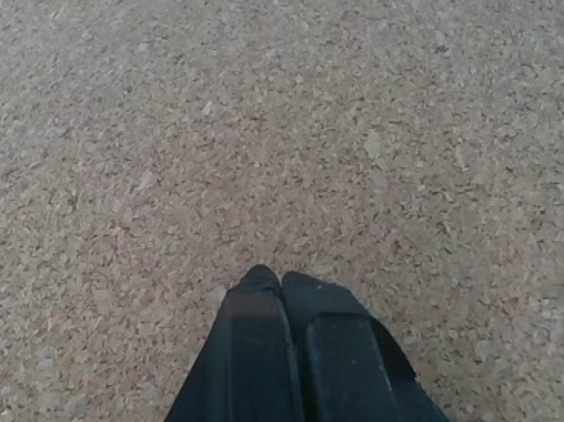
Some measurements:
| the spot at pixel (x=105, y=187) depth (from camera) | 5.1 in |
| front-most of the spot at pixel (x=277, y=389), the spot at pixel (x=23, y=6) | the spot at pixel (x=277, y=389) |
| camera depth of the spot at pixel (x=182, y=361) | 4.0 in |
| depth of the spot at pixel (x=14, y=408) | 3.8 in |
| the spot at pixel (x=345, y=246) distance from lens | 4.4 in |
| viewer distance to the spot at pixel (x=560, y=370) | 3.7 in |
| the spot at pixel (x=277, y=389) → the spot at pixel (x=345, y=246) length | 1.8 in |
